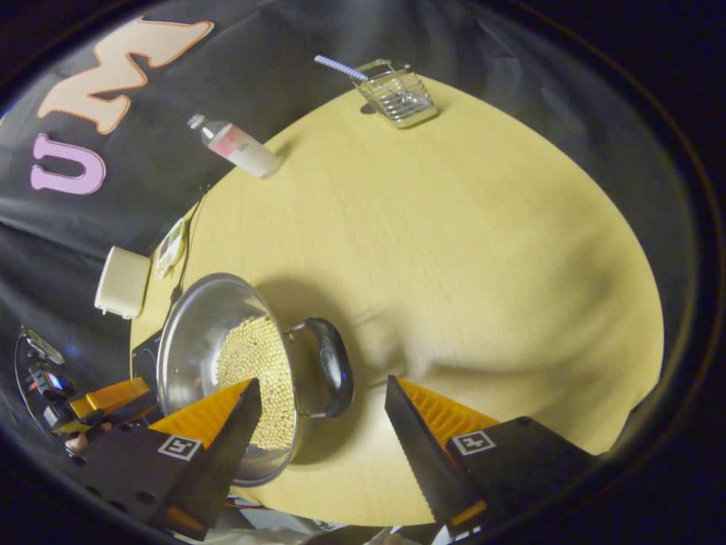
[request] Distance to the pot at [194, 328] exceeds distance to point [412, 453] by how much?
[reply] That's about 7.2 inches.
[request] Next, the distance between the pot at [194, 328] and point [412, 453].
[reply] Looks like 12.1 inches.
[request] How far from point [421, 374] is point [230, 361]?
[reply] Somewhere around 9.5 inches.
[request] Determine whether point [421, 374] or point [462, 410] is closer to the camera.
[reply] Point [462, 410], I think.
